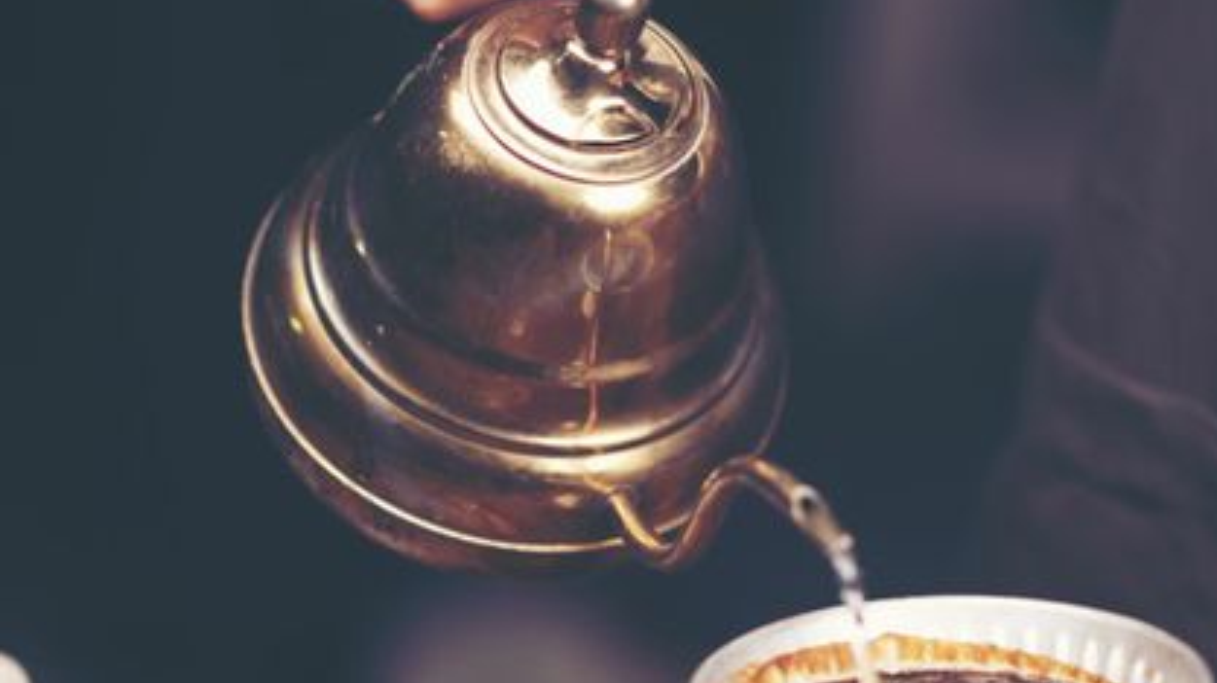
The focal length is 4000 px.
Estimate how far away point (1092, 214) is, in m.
1.312
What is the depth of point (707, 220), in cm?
100.2
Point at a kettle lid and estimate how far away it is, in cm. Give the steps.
Position in the image: (588, 80)
Opposite edges: (471, 45), (701, 115)
Size in pixels = sqrt((701 - 471)**2 + (115 - 45)**2) = 240 px
True size ~ 6.0 cm
Depth = focal length * true size / size in pixels = 4000 * 6.0 / 240 = 100.0 cm
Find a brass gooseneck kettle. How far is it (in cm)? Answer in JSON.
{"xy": [529, 302], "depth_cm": 97.8}
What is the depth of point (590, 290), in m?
0.980
